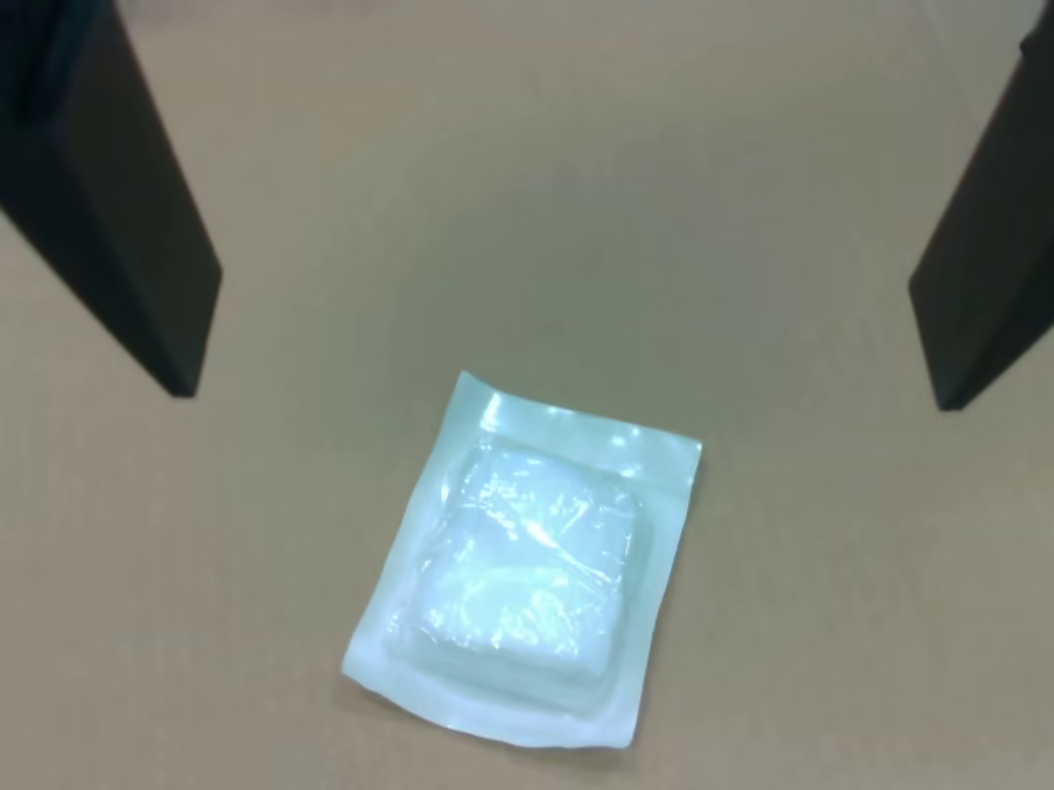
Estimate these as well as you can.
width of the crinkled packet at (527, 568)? It measures about 2.7 inches.
